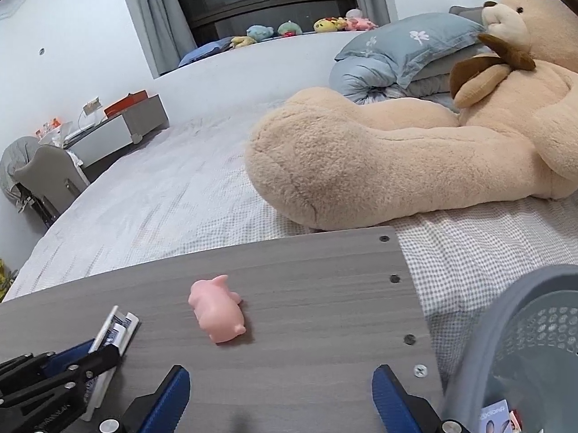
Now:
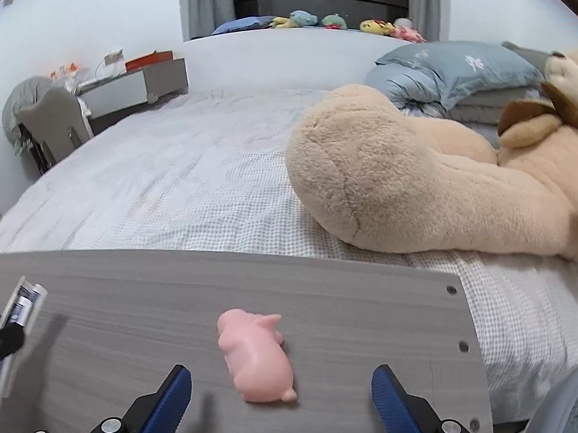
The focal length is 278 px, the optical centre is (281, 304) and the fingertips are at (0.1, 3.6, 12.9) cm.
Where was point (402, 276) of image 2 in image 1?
[340, 237]
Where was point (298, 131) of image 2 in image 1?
[249, 146]
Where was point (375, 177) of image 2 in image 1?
[313, 167]
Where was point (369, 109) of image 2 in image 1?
[297, 113]
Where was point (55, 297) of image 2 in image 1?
[72, 318]
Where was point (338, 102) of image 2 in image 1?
[273, 114]
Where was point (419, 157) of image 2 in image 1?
[351, 140]
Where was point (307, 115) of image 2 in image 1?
[253, 131]
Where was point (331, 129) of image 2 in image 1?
[269, 138]
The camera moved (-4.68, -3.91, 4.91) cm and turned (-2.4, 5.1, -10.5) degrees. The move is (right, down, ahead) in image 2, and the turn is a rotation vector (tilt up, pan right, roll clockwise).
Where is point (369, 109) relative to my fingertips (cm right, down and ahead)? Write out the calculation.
In image 1: (297, 113)
Lens distortion: too large to triangulate
Depth by eye ≈ 20.8 cm
Right of the camera ≈ 8.4 cm
Down from the camera ≈ -18.7 cm
From the fingertips = (right, down, depth) − fingertips = (8.4, -18.7, 20.8) − (0.1, 3.6, 12.9) = (8.3, -22.3, 7.9) cm
Between the fingers? no
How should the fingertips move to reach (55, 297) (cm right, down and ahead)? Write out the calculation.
In image 1: (72, 318)
Lens distortion: too large to triangulate
Depth by eye ≈ 18.3 cm
Right of the camera ≈ -19.8 cm
Down from the camera ≈ -0.6 cm
From the fingertips = (right, down, depth) − fingertips = (-19.8, -0.6, 18.3) − (0.1, 3.6, 12.9) = (-19.9, -4.2, 5.4) cm
Between the fingers? no
